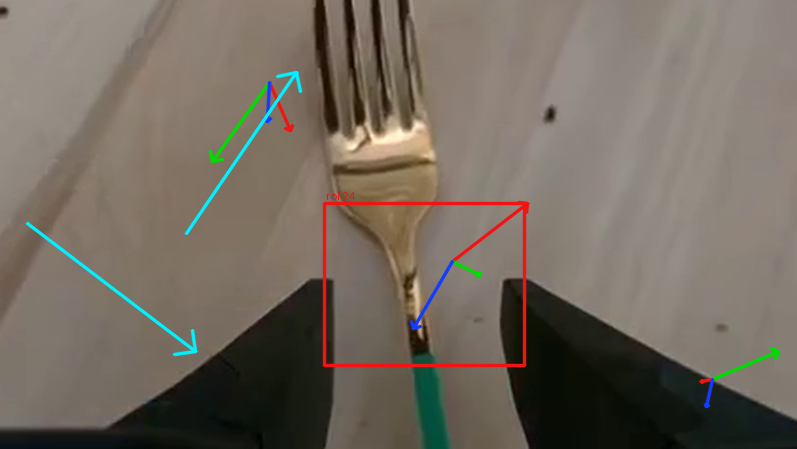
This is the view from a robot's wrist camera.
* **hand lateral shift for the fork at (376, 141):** Left by 0.6 cm
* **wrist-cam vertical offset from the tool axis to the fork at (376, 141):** Up by 1.8 cm
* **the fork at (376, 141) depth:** 14.4 cm
